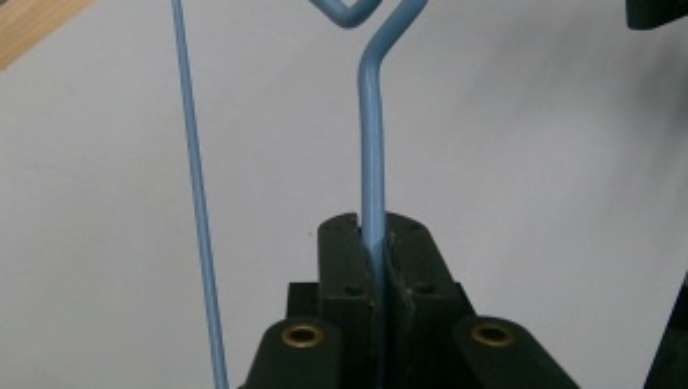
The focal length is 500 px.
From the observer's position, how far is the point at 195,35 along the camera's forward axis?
0.419 m

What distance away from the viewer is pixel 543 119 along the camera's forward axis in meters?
0.382

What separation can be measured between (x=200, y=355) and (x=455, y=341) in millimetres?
245

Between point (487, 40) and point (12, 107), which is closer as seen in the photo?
point (12, 107)

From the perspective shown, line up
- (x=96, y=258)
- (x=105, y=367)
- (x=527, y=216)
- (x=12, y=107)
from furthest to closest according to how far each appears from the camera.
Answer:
(x=12, y=107) → (x=527, y=216) → (x=96, y=258) → (x=105, y=367)

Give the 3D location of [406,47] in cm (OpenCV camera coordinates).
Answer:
(5.0, -11.8, 41.8)

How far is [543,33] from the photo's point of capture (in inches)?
16.94

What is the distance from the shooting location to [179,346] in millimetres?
283

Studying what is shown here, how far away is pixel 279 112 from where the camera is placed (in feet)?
1.242

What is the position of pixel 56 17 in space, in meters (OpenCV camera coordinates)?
(-0.260, -0.160, 0.451)

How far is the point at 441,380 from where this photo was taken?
0.074 metres

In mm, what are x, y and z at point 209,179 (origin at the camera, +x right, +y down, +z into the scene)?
(-93, -10, 345)

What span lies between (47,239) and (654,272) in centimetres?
38.8

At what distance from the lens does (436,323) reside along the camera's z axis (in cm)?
7.4

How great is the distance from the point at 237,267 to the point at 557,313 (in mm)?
196

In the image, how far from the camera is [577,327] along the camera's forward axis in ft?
0.981

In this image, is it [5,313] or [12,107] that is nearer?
[5,313]

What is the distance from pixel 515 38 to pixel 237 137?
24.1 centimetres

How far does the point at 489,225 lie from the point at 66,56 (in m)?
0.354

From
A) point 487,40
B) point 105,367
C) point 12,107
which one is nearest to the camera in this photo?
point 105,367

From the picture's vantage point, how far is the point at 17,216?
1.063 feet

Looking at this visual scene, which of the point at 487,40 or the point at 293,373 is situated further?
the point at 487,40

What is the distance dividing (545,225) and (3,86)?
414 mm
